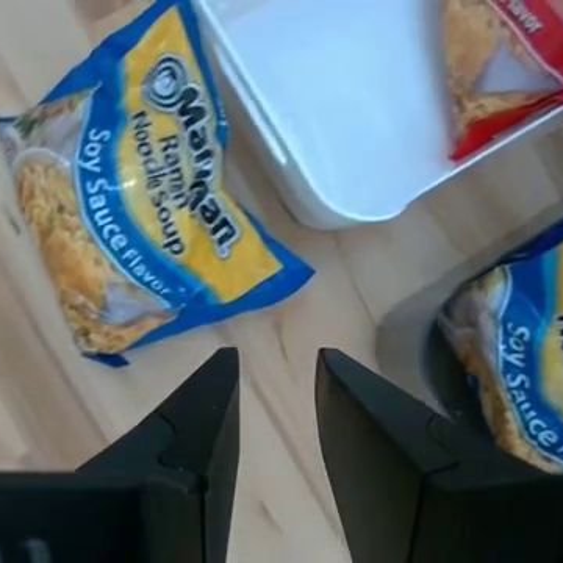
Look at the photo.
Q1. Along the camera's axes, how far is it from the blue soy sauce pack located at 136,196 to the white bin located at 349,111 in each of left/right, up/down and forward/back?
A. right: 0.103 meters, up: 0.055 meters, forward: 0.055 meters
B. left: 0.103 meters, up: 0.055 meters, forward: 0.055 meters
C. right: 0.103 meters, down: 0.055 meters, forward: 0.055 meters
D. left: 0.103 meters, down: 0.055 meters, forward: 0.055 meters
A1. A. right: 0.103 meters, up: 0.055 meters, forward: 0.055 meters

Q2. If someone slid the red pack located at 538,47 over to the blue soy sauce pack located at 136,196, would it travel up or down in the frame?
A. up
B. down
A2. B. down

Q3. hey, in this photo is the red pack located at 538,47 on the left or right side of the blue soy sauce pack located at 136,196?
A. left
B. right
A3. B. right

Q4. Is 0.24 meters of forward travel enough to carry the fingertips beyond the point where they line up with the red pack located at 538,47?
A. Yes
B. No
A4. A. Yes

